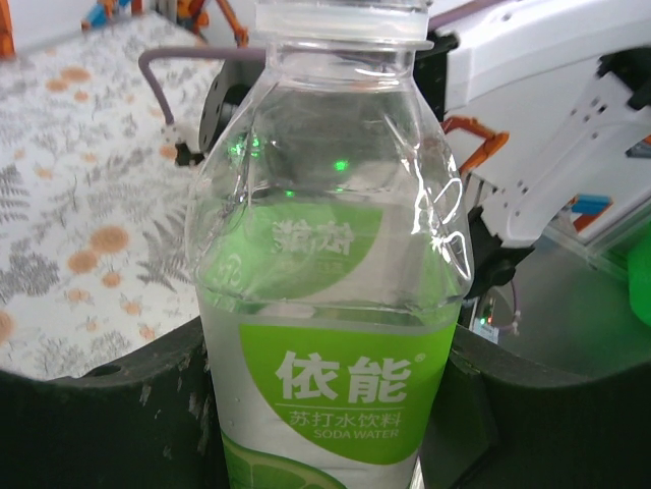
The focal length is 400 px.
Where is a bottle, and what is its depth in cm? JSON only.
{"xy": [329, 241], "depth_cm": 6.8}
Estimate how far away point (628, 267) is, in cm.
75.7
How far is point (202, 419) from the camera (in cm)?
9.0
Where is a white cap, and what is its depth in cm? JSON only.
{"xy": [376, 20], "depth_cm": 7.1}
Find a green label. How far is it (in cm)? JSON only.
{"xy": [353, 391], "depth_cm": 7.7}
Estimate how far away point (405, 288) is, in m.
0.070
